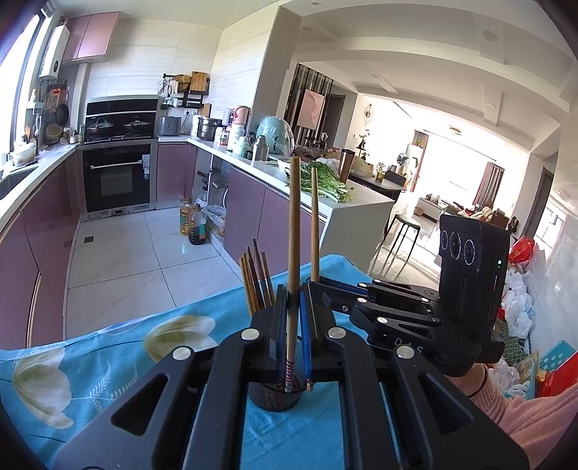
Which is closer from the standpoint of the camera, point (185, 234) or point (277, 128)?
point (277, 128)

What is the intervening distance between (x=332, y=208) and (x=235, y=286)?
953 millimetres

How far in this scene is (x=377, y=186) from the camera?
6.751 feet

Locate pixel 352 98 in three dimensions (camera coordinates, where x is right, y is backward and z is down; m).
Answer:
(1.250, -3.863, -2.773)

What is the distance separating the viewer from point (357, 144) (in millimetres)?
4382

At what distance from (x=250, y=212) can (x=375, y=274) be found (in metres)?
1.592

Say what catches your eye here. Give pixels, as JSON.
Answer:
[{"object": "upright bamboo chopstick", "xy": [293, 235]}, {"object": "black mesh holder", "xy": [274, 396]}, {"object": "blue flowered cloth", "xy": [108, 362]}]

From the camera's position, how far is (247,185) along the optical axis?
1.237m

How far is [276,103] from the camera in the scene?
5.557 ft

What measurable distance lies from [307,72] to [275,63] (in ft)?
6.653

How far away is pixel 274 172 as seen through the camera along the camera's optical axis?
1121 mm

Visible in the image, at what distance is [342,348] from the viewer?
70mm

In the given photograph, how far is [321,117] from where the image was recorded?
3.688 m

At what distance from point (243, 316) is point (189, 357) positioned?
34.3 cm

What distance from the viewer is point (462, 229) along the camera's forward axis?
0.446ft

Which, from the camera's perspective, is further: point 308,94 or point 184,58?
point 308,94

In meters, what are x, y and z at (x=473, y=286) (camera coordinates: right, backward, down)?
(0.122, -0.109, 0.035)

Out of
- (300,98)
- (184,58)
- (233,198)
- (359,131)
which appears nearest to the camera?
(233,198)
